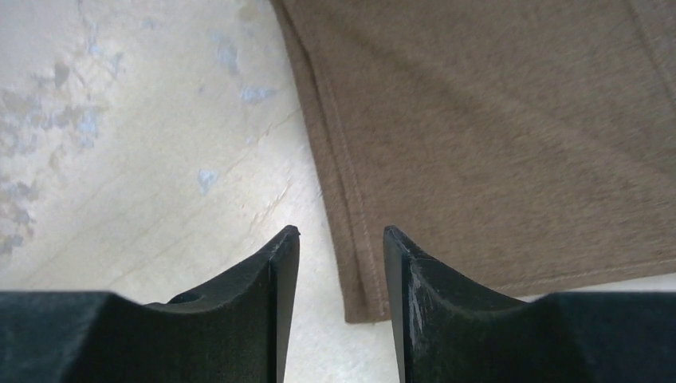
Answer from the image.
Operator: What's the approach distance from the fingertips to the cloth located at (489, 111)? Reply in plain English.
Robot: Moving straight along its axis, the tool tip reaches the level of the cloth located at (489, 111) after 9.3 cm.
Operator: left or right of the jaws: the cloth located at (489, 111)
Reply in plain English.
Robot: Horizontally, the cloth located at (489, 111) is offset from the gripper to the right.
